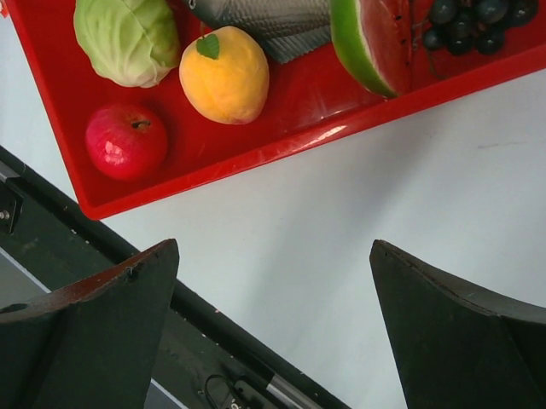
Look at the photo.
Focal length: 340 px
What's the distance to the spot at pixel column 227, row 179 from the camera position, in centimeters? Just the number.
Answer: 36.9
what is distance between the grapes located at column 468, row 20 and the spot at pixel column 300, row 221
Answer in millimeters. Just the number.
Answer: 216
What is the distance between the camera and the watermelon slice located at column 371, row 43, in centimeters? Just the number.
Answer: 24.9
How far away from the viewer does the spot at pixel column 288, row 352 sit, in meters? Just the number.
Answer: 0.385
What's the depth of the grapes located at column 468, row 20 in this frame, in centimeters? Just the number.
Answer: 22.9
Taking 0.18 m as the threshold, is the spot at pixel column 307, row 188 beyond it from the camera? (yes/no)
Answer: Yes.
